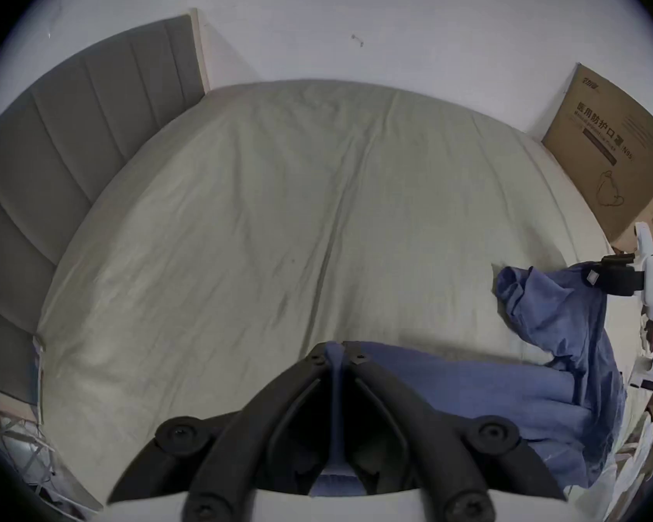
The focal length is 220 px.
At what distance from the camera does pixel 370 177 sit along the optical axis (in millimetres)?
311

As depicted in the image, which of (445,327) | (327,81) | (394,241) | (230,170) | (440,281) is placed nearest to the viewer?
(445,327)

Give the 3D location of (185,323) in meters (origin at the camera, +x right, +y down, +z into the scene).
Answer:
(-0.148, 0.067, 0.196)

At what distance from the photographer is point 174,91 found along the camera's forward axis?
0.450 m

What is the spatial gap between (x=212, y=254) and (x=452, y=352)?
284 mm

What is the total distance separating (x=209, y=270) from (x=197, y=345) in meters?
0.085

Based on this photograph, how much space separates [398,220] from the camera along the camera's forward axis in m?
0.269

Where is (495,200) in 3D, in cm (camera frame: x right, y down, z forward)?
(29.8, -10.6, 30.5)

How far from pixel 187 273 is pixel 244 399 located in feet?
0.500

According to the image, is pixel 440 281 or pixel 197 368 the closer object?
pixel 197 368

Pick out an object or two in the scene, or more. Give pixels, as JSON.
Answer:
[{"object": "large cardboard box", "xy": [615, 166]}, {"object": "shirt", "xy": [466, 395]}]

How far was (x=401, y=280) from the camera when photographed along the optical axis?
22.6 centimetres

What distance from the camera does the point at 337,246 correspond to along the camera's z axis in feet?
0.809

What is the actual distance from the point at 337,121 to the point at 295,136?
0.110 metres

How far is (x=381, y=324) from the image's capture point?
0.203 metres

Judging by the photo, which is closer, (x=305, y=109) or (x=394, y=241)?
(x=394, y=241)

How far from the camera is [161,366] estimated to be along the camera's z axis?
0.559ft

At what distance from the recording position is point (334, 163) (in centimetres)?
32.7
